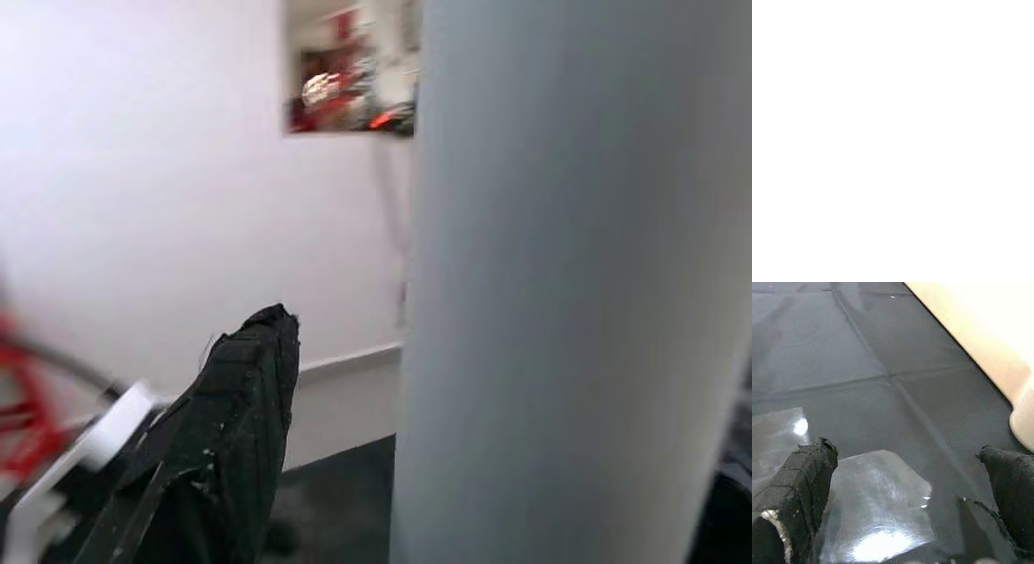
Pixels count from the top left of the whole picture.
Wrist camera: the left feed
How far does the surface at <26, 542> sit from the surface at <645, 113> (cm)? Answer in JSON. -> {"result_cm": 25.9}
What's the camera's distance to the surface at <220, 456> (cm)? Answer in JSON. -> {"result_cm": 6.3}
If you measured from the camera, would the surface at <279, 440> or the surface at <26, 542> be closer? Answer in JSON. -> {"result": "surface at <279, 440>"}
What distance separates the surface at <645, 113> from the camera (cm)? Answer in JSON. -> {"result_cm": 4.5}
